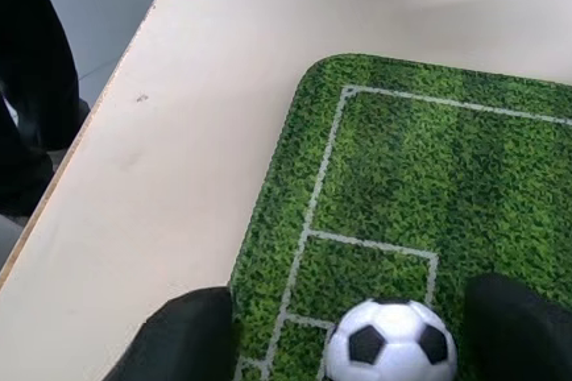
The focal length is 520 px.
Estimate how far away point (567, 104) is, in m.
0.135
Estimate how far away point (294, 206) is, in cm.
11.8
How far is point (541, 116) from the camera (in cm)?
13.3
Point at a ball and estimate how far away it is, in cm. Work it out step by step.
Location: (389, 360)
Endpoints: (323, 364), (456, 364)
Size in pixels = 456 - 323 = 133 px
Real size ≈ 2.3 cm
Depth = focal length · real size / size in pixels = 520 · 2.3 / 133 = 9.0 cm
